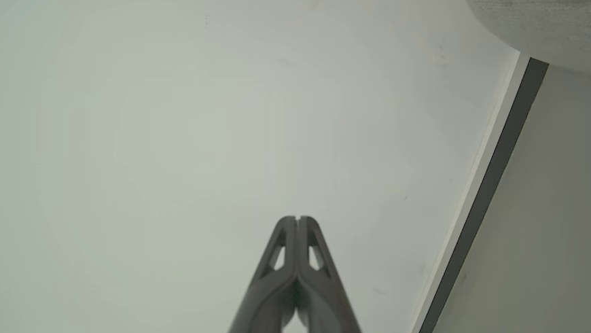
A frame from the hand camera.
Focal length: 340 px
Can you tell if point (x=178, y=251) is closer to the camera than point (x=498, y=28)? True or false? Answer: false
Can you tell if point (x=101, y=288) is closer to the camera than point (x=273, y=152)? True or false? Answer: false
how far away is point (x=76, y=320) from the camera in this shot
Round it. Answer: 80 centimetres
